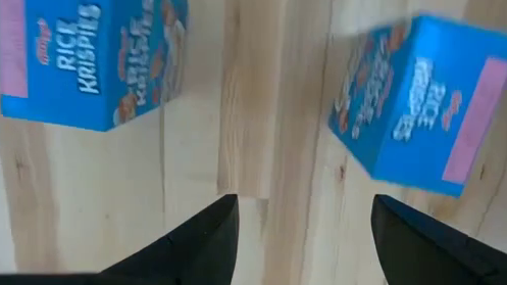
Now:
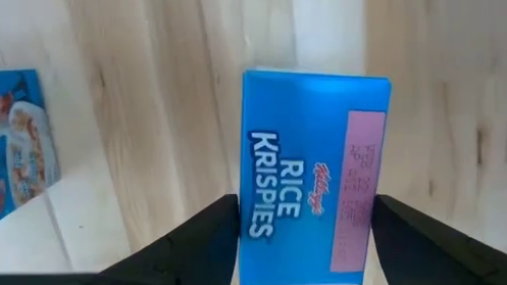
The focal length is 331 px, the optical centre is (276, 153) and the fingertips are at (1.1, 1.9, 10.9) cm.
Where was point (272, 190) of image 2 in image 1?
[418, 107]
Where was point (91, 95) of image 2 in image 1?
[224, 31]
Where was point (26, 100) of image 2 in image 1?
[180, 21]
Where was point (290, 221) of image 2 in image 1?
[424, 132]
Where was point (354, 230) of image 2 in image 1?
[467, 149]
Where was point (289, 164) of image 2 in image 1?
[435, 89]
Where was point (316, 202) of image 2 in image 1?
[446, 121]
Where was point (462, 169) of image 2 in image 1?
out of view
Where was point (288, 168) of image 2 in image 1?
[434, 91]
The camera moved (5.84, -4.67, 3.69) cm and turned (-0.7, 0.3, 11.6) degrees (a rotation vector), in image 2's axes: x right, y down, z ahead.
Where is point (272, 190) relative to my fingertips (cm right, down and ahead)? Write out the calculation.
Same point in image 1: (418, 107)
Lens distortion: small
Without the rotation = (418, 107) rotated by (0.7, -0.3, -11.6) degrees = (404, 76)
Parallax in x = 404 - 272 = 132 px
Pixels from centre = 404 - 276 = 128 px
Depth = (focal length * move right - pixels from centre * move ahead) / parallax = (331 * 5.84 - 128 * 3.69) / 132 = (1933.04 - 472.32) / 132 = 1460.72 / 132 = 11.1 cm
Right of the camera = (x - centre x) * depth / focal length = (272 - 276) * 11.1 / 331 = -0.1 cm
Down from the camera = (y - centre y) * depth / focal length = (190 - 153) * 11.1 / 331 = 1.2 cm
From the fingertips = (right, down, depth) - fingertips = (-0.1, 1.2, 11.1) - (1.1, 1.9, 10.9) = (-1.2, -0.7, 0.2) cm
Would closing now pinch that exact spot? yes
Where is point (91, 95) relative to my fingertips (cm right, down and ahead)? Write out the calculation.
Same point in image 1: (224, 31)
Lens distortion: small
Without the rotation = (224, 31) rotated by (0.7, -0.3, -11.6) degrees = (198, 40)
Parallax in x = 198 - 91 = 107 px
Pixels from centre = 198 - 276 = -78 px
Depth = (focal length * move right - pixels from centre * move ahead) / parallax = (331 * 5.84 - (-78) * 3.69) / 107 = (1933.04 - (-287.82)) / 107 = 2220.86 / 107 = 20.8 cm
Right of the camera ~ -11.8 cm
Down from the camera ~ -3.7 cm
From the fingertips = (right, down, depth) - fingertips = (-11.8, -3.7, 20.8) - (1.1, 1.9, 10.9) = (-12.9, -5.6, 9.9) cm
Would closing now pinch that exact spot? no
